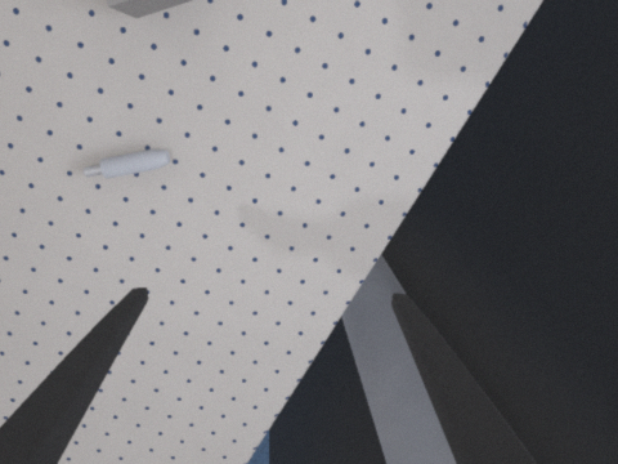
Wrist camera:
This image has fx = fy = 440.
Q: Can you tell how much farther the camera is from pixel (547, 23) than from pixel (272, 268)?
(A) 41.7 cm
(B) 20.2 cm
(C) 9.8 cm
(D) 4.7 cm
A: A
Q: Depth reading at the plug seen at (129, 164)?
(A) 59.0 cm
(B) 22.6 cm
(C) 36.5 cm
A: B
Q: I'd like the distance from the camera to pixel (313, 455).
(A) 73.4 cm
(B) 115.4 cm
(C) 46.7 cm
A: A
